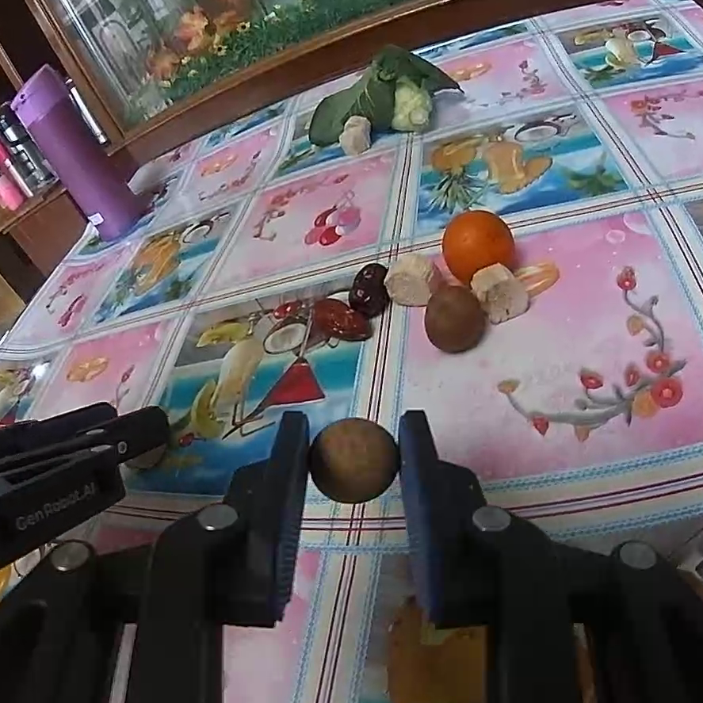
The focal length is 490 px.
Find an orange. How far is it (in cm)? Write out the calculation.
Pixel: (475, 238)
Edges: (443, 256), (511, 232)
Size in pixels = sqrt((511 - 443)^2 + (256 - 232)^2) = 72 px
True size: about 3.2 cm
Depth = focal length * true size / size in pixels = 490 * 3.2 / 72 = 21.8 cm
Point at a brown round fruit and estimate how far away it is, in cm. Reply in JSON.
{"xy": [353, 453], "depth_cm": 11.3}
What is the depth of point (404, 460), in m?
0.10
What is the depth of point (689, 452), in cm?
12.2
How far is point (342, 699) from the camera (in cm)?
11.1
